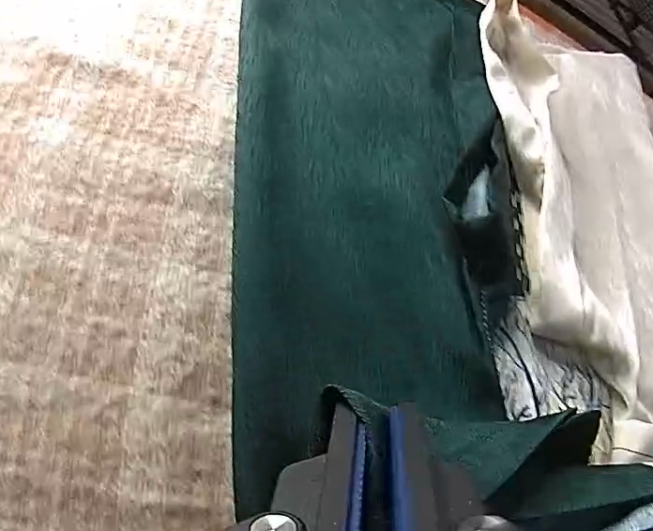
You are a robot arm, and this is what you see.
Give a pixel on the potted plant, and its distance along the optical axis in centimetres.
potted plant not found
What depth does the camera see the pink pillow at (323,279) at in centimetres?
pink pillow not visible
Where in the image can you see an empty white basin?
not found
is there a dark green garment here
yes
